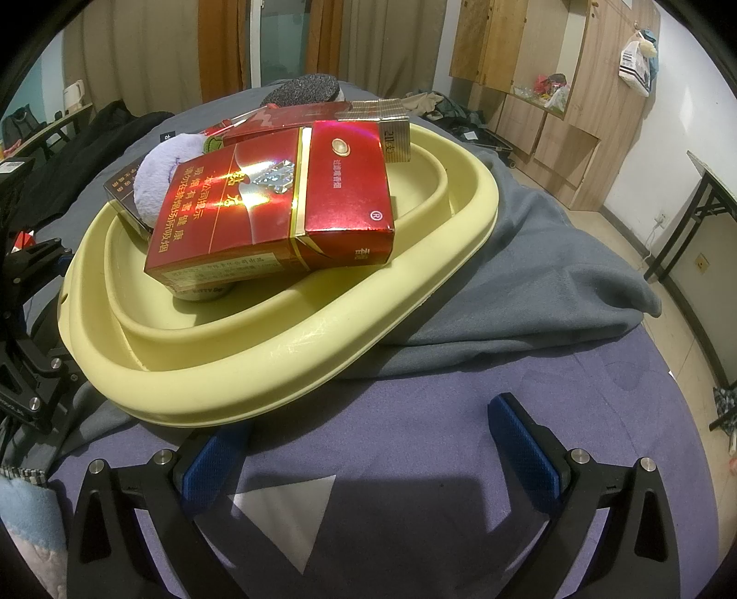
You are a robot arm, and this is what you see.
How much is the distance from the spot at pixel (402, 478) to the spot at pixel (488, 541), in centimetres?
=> Approx. 4.6cm
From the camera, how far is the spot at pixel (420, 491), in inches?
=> Approx. 3.6in
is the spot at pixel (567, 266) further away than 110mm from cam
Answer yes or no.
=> Yes
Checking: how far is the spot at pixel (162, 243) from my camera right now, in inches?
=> Approx. 3.2in
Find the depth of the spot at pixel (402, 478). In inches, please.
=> Approx. 3.7in
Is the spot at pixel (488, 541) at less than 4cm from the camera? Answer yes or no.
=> No
